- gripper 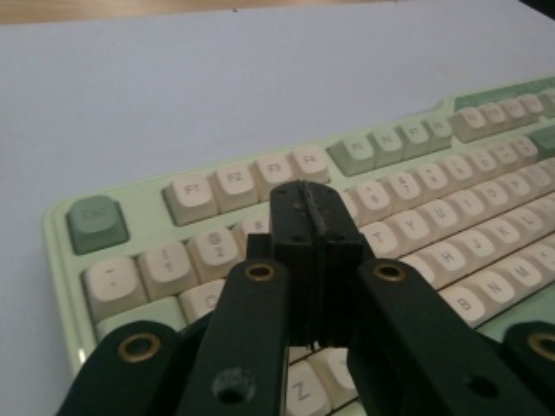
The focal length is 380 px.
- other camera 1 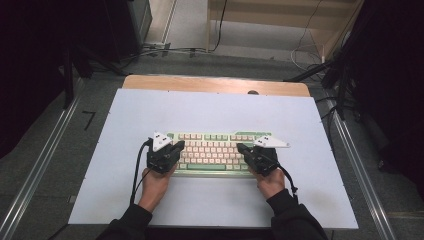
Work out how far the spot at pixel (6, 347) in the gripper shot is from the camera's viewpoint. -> 13.3 centimeters
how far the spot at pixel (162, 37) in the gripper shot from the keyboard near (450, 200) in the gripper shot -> 24.4 centimeters
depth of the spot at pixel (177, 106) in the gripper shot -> 24.1 centimeters
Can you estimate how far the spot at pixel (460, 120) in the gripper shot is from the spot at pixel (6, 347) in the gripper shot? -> 24.4 centimeters
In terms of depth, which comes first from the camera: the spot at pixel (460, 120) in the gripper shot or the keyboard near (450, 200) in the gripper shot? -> the keyboard near (450, 200) in the gripper shot
